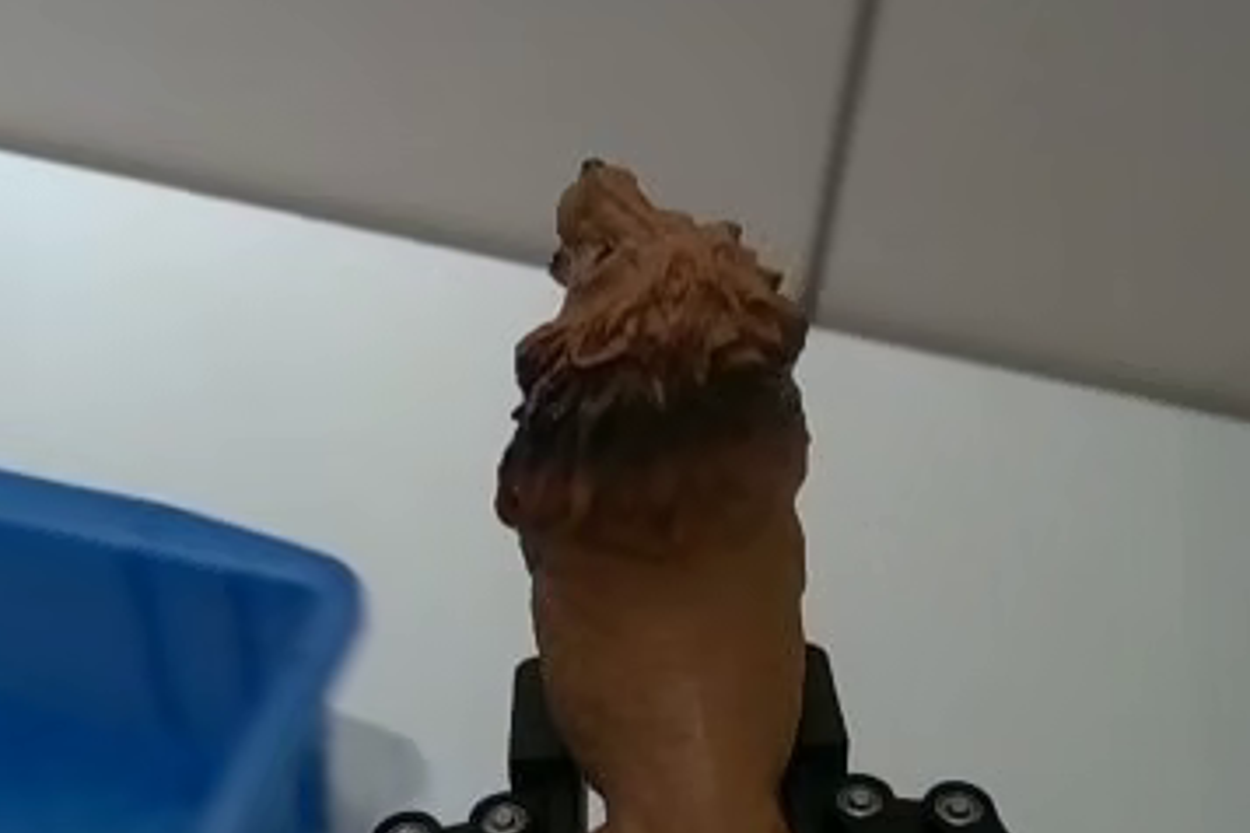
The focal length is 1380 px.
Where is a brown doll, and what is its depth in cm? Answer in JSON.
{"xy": [656, 460], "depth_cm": 13.9}
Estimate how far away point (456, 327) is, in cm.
46.5
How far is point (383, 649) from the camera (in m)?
0.366
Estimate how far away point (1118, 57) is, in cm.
43.3
